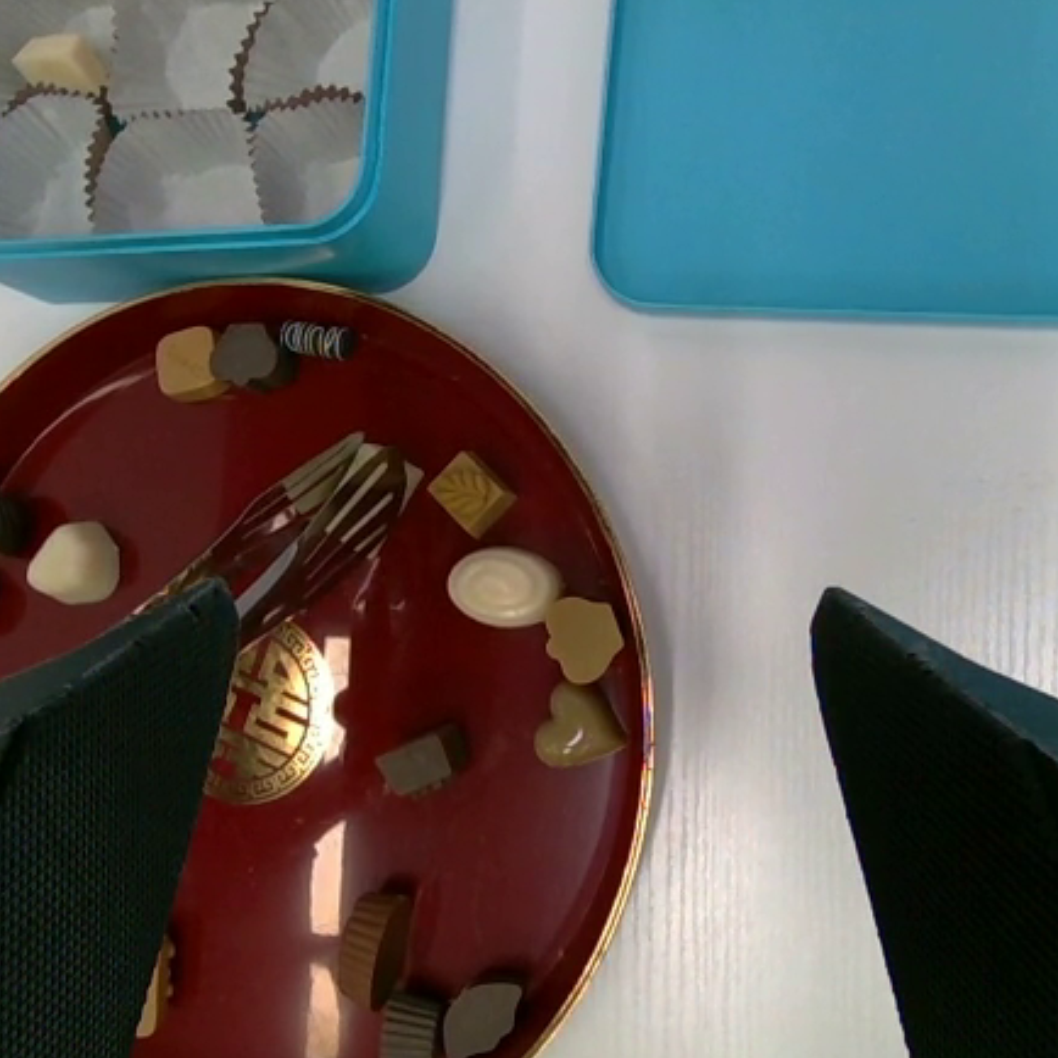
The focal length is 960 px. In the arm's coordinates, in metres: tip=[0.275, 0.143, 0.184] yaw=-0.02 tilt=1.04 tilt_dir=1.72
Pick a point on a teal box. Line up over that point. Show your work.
Teal box: at (374, 242)
Spot straight below the gripper: (671, 625)
Gap right in the picture ≈ -0.093 m
Gap up in the picture ≈ 0.124 m
Picture right, in the arm's axes = (cos(yaw), sin(yaw)) = (cos(-0.02), sin(-0.02)) = (1.000, -0.020)
Picture up, in the arm's axes = (-sin(yaw), cos(yaw)) = (0.020, 1.000)
Move = gap right × picture right + gap up × picture up = -0.093 × (1.000, -0.020) + 0.124 × (0.020, 1.000) = (-0.091, 0.126) m
Goal = tip + move = (0.275, 0.143) + (-0.091, 0.126) = (0.184, 0.269) m
Distance to move = √((-0.091)² + 0.126²) = 0.155 m
Lined up before the move (within 0.02 m)? 0.155 ≥ 0.02, so no
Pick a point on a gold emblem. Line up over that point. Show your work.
Gold emblem: at (276, 727)
Spot straight below the gripper: (671, 625)
Gap right in the picture ≈ -0.140 m
Gap up in the picture ≈ -0.038 m
Picture right, in the arm's axes = (cos(yaw), sin(yaw)) = (cos(-0.02), sin(-0.02)) = (1.000, -0.020)
Picture up, in the arm's axes = (-sin(yaw), cos(yaw)) = (0.020, 1.000)
Move = gap right × picture right + gap up × picture up = -0.140 × (1.000, -0.020) + (-0.038) × (0.020, 1.000) = (-0.141, -0.035) m
Goal = tip + move = (0.275, 0.143) + (-0.141, -0.035) = (0.134, 0.108) m
Distance to move = √((-0.141)² + (-0.035)²) = 0.145 m
Lined up before the move (within 0.02 m)? 0.145 ≥ 0.02, so no
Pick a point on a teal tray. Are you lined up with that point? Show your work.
Teal tray: at (878, 113)
Spot straight below the gripper: (671, 625)
Gap right in the picture ≈ 0.071 m
Gap up in the picture ≈ 0.168 m
Picture right, in the arm's axes = (cos(yaw), sin(yaw)) = (cos(-0.02), sin(-0.02)) = (1.000, -0.020)
Picture up, in the arm's axes = (-sin(yaw), cos(yaw)) = (0.020, 1.000)
Move = gap right × picture right + gap up × picture up = 0.071 × (1.000, -0.020) + 0.168 × (0.020, 1.000) = (0.074, 0.167) m
Goal = tip + move = (0.275, 0.143) + (0.074, 0.167) = (0.349, 0.310) m
Distance to move = √(0.074² + 0.167²) = 0.183 m
Lined up (within 0.02 m)? 0.183 ≥ 0.02, so no
